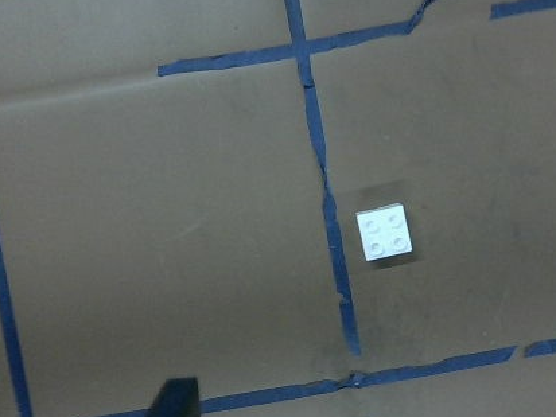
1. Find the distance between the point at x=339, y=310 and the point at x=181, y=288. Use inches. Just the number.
4.5
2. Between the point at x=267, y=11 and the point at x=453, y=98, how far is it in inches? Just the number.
5.6
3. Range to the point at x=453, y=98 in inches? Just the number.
16.6
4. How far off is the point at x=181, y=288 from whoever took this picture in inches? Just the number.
17.9
